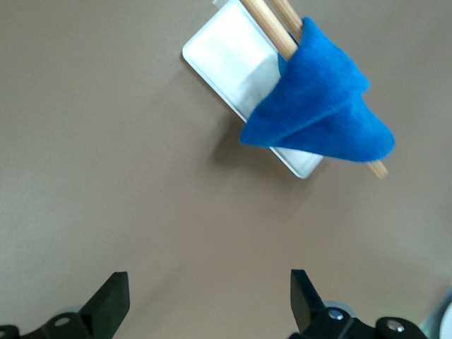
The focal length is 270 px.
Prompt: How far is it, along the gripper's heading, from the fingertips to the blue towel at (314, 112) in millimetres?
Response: about 87 mm

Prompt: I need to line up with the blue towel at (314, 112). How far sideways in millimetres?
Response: right: 87 mm

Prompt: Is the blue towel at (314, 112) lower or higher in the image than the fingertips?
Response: higher

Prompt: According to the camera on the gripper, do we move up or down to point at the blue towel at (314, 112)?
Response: up

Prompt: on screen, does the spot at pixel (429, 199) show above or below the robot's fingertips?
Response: above

